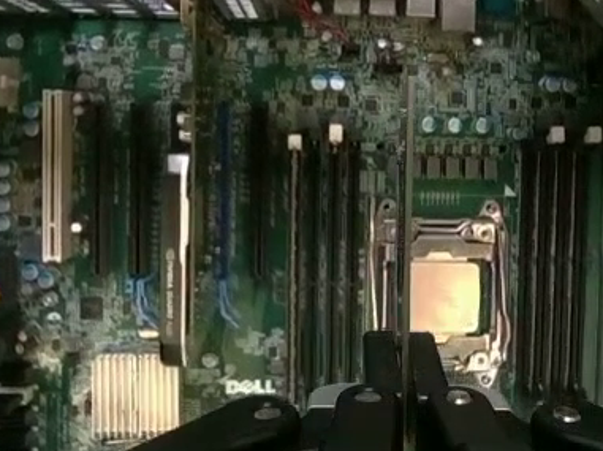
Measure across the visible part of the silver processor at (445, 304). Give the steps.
Real span ~ 4.2 cm
Edge pixels: (445, 261), (445, 339)
Span in the image = 339 - 261 = 78 px
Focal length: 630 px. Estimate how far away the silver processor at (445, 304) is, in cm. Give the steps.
Distance = focal length * real span / span in the image = 630 * 4.2 / 78 = 33.9 cm
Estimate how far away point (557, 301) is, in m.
0.338
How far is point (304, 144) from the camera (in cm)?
31.9
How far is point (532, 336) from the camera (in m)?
0.340
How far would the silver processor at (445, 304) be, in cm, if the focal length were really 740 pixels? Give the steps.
Distance = focal length * real span / span in the image = 740 * 4.2 / 78 = 39.8 cm
